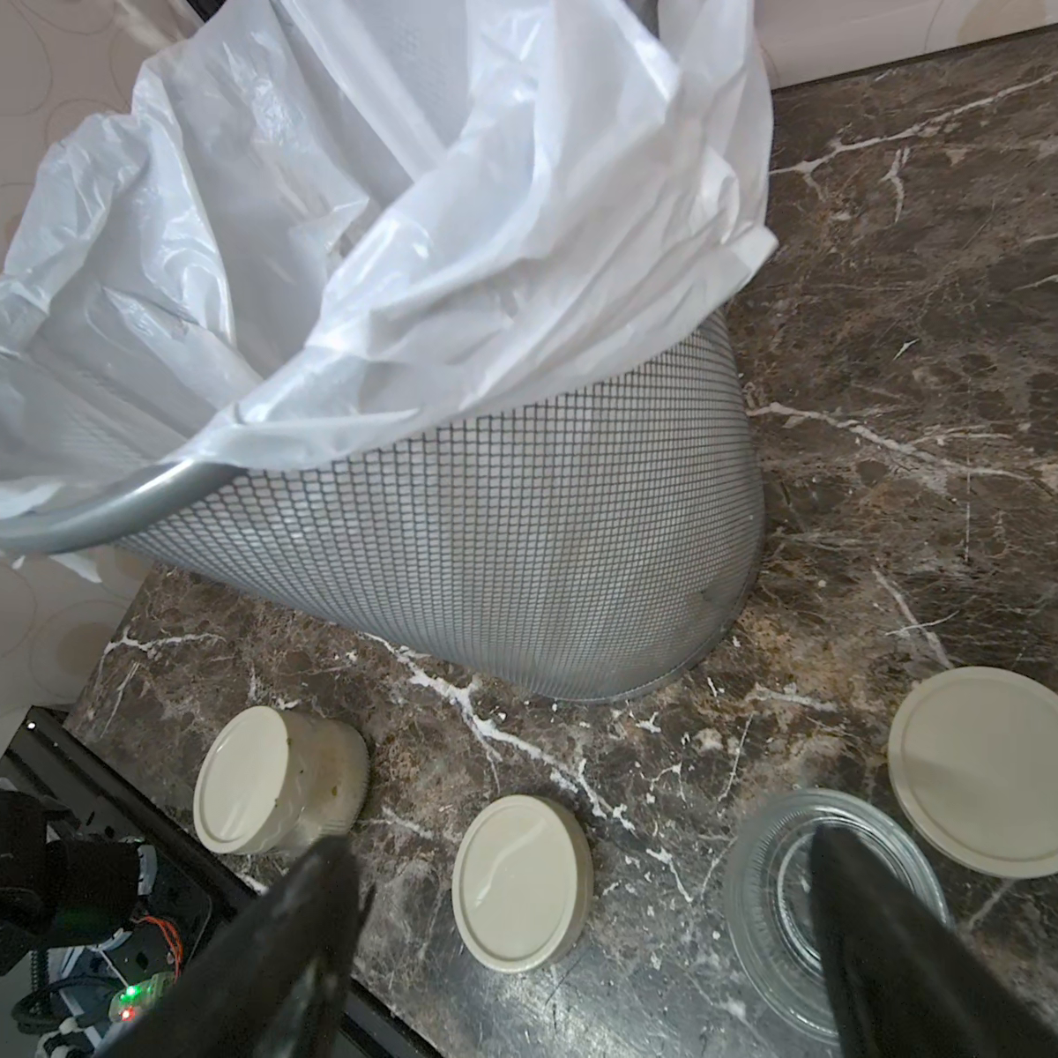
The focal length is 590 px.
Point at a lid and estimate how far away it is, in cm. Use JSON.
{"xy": [994, 755], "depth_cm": 25.4}
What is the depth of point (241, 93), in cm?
25.1
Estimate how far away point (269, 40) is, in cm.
25.3
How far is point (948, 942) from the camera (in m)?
0.069
